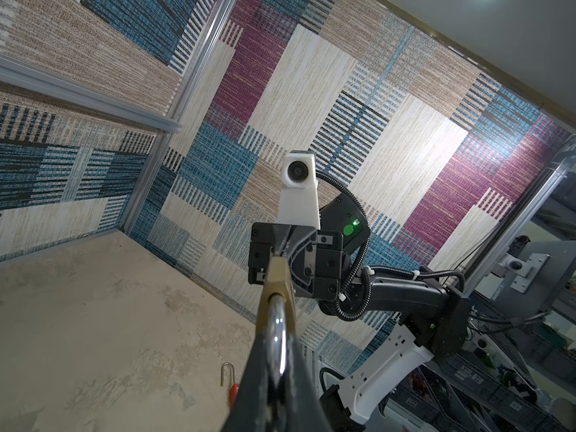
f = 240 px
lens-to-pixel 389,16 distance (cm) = 65
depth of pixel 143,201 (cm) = 82
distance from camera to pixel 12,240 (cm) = 50
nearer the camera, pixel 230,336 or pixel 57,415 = pixel 57,415
